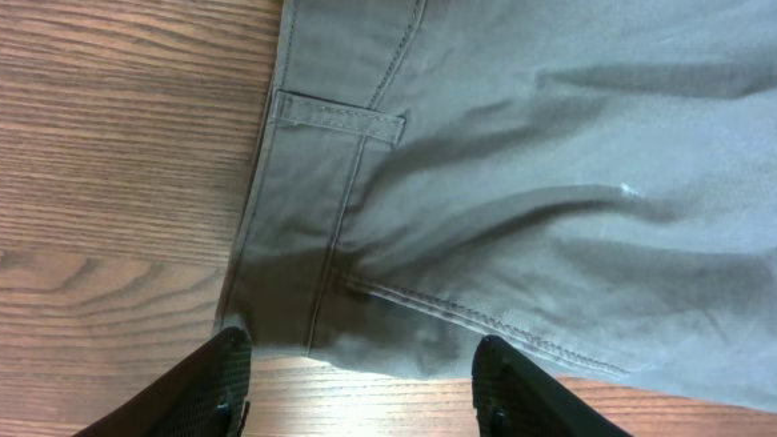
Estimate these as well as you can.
The left/right gap between the gripper fingers and the grey shorts at column 521, row 184 measures 70 millimetres right.
Ignoring sideways offset, the grey shorts at column 521, row 184 are ahead of the fingertips along the gripper's axis by 104 millimetres.
